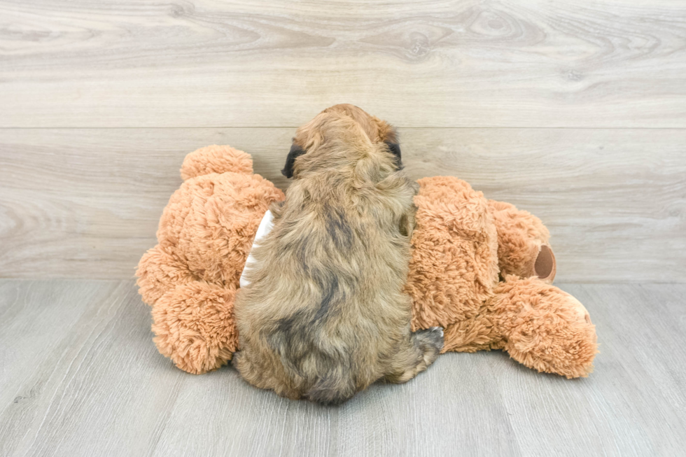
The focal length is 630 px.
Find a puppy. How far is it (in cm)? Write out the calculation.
Position in the image: (334, 269)
Endpoints: (317, 401), (357, 107)
Span in pixels = √((357 - 317)² + (401 - 107)²) = 297 px
Real span ≈ 24.5 cm
Depth = focal length × real span / span in pixels = 630 × 24.5 / 297 = 52.0 cm
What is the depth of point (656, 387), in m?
0.56
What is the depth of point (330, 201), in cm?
51.2
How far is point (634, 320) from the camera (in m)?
0.64
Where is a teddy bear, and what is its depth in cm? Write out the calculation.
Position in the image: (444, 278)
Endpoints: (150, 250), (587, 313)
Span in pixels = √((587 - 150)² + (313 - 250)²) = 442 px
Real span ≈ 40.6 cm
Depth = focal length × real span / span in pixels = 630 × 40.6 / 442 = 57.9 cm
